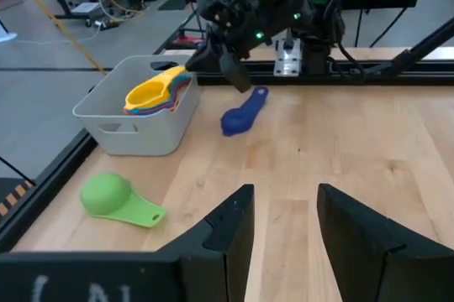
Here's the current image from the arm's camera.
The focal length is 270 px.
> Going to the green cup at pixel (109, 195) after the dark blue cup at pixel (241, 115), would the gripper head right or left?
Left
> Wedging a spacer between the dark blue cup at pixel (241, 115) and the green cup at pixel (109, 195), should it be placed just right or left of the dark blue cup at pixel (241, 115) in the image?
Left
